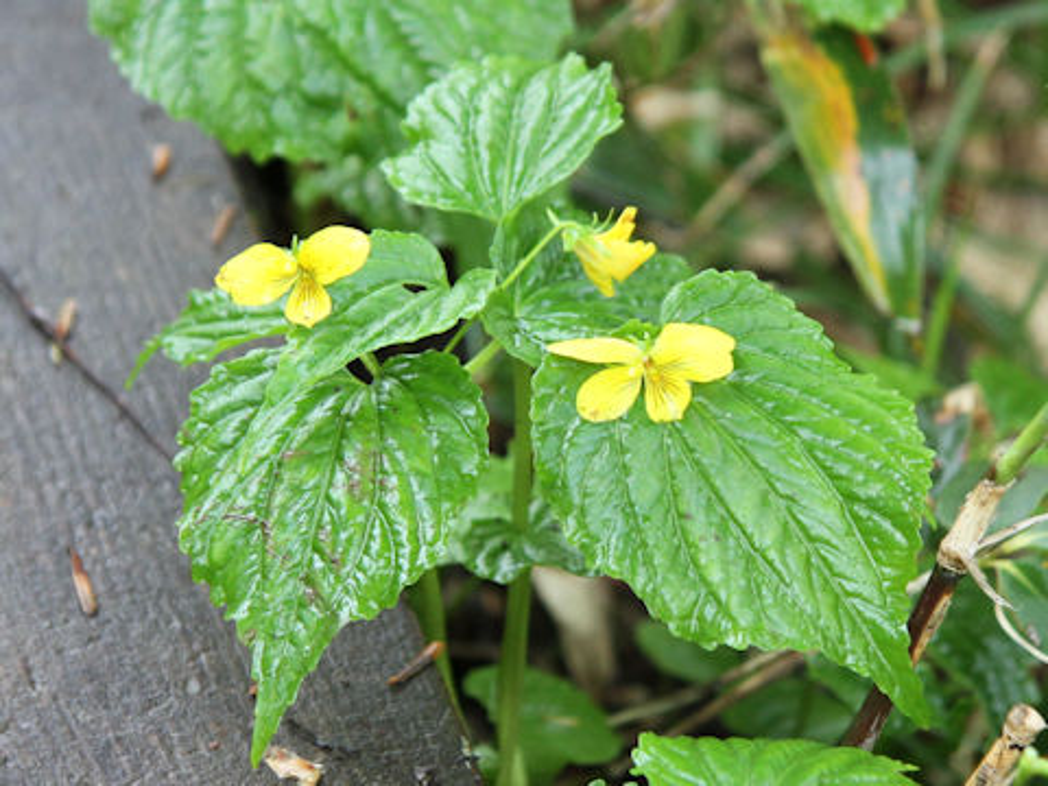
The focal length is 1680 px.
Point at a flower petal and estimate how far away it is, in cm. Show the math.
Position in the image: (597, 350)
Edges: (546, 348), (642, 354)
Apparent size = √((642 - 546)² + (354 - 348)²) = 96 px
Physical size ≈ 1.0 cm
Depth = focal length × physical size / apparent size = 1680 × 1.0 / 96 = 17.5 cm
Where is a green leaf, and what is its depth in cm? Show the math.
Position in the image: (752, 490)
Edges: (546, 359), (909, 608)
Apparent size = √((909 - 546)² + (608 - 359)²) = 440 px
Physical size ≈ 4.9 cm
Depth = focal length × physical size / apparent size = 1680 × 4.9 / 440 = 18.7 cm
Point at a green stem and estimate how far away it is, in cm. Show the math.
Position in the image: (435, 625)
Edges: (424, 573), (459, 717)
Apparent size = √((459 - 424)² + (717 - 573)²) = 148 px
Physical size ≈ 1.9 cm
Depth = focal length × physical size / apparent size = 1680 × 1.9 / 148 = 21.6 cm
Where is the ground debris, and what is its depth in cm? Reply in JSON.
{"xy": [84, 586], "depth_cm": 21.4}
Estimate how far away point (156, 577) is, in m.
0.22
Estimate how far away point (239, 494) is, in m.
0.19
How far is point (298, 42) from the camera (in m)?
0.26
